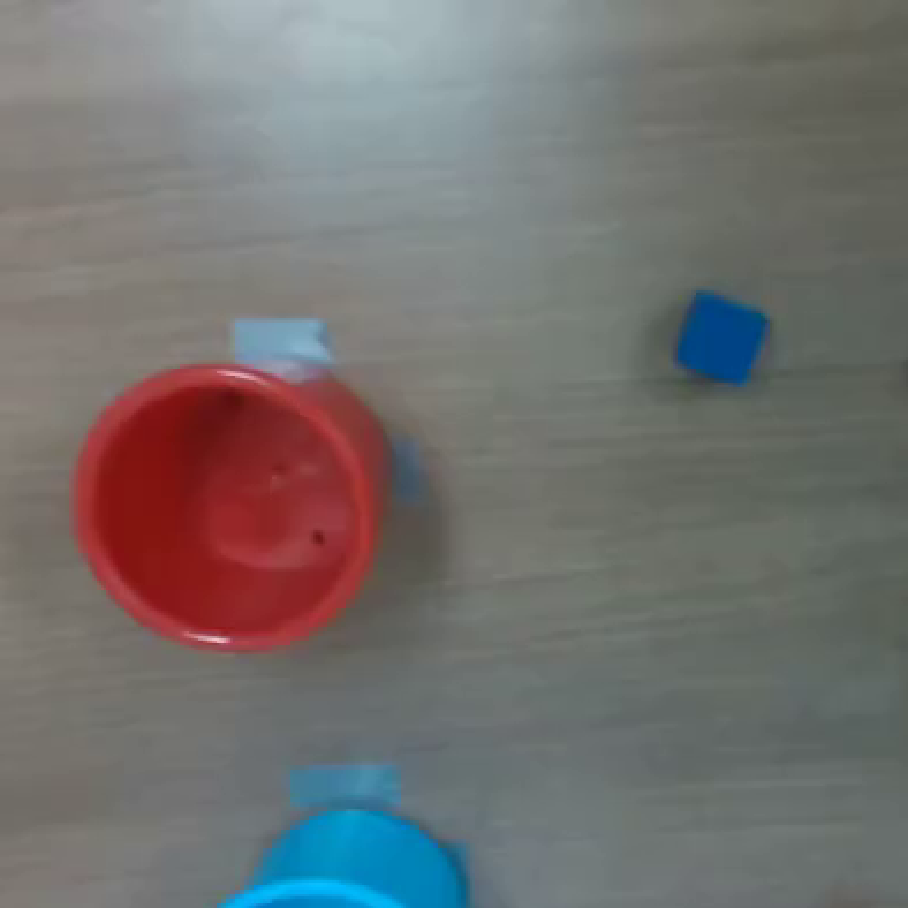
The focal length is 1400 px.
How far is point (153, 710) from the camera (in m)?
0.551
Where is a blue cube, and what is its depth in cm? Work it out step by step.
Pixel: (724, 333)
Endpoints: (706, 377), (735, 302)
Apparent span = √((735 - 706)² + (377 - 302)²) = 80 px
True span ≈ 2.7 cm
Distance = focal length · true span / apparent span = 1400 · 2.7 / 80 = 47.3 cm
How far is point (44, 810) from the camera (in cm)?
56.3
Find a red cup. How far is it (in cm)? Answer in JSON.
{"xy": [229, 485], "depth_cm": 51.8}
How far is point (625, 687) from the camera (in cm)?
54.7
